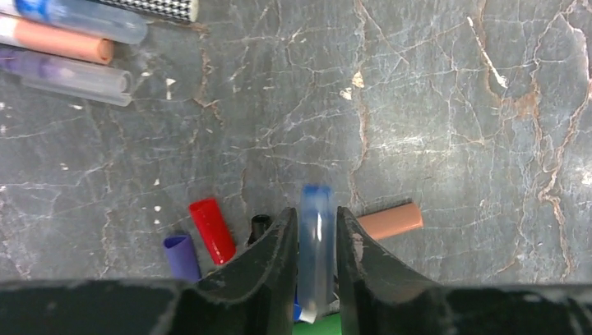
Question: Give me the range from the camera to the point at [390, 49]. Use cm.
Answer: 14.2

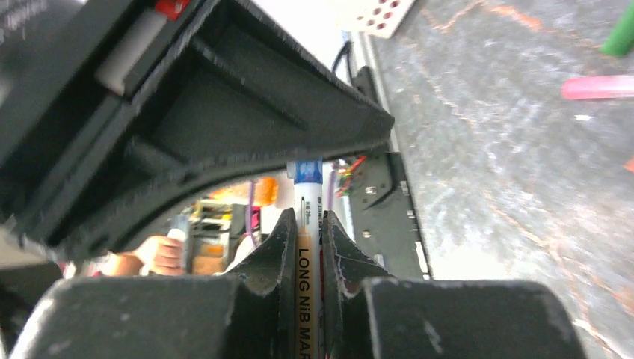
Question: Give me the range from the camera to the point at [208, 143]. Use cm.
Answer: 11.3

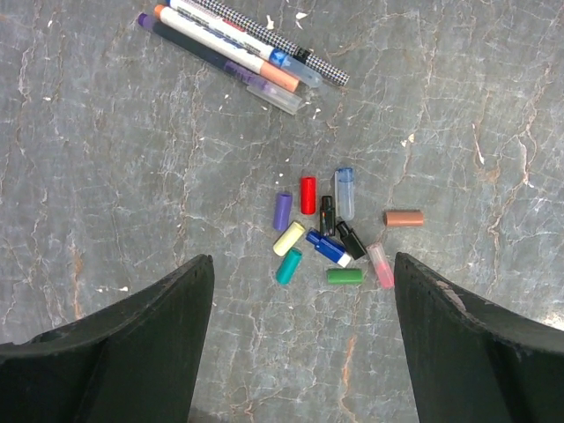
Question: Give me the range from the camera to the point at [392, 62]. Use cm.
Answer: 29.1

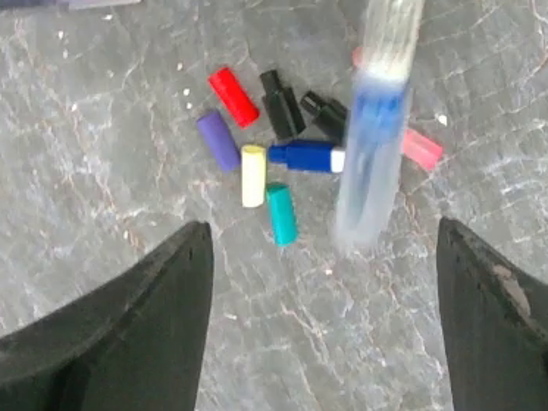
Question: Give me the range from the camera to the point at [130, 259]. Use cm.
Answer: 39.4

